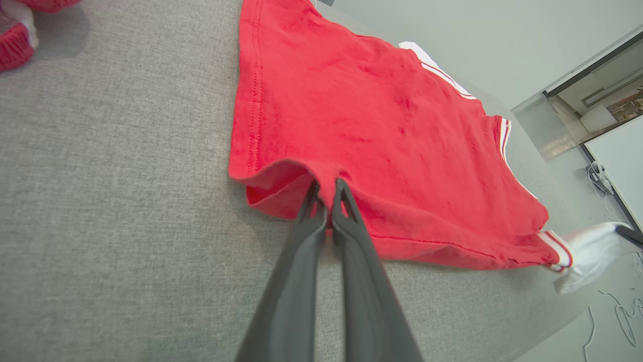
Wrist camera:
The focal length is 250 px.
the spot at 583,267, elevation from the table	2.2 inches
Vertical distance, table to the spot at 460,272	0.0 inches
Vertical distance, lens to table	6.0 inches
